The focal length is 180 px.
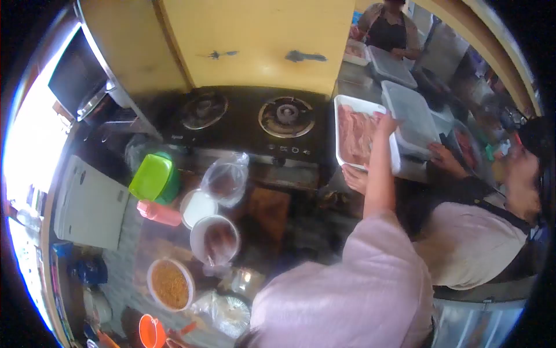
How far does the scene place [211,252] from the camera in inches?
20.39

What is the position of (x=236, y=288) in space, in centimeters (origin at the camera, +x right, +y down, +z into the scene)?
(-15.6, 37.9, 53.1)

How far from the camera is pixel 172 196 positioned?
619mm

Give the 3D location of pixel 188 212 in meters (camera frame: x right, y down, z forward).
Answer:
(-0.381, 0.131, 0.657)

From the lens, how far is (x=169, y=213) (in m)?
0.600

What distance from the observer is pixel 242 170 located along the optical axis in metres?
0.579

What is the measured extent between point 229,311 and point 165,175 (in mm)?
574

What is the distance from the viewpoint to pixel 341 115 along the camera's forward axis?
61.2cm

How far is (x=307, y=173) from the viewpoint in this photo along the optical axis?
0.698 m

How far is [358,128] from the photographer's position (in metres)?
0.578

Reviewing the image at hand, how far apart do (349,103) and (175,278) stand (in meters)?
0.813

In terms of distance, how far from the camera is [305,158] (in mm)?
692

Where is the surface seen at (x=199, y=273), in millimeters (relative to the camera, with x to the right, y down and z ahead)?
(-304, 347, 553)

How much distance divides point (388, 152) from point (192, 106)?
845mm

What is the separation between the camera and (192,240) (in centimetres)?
51.6
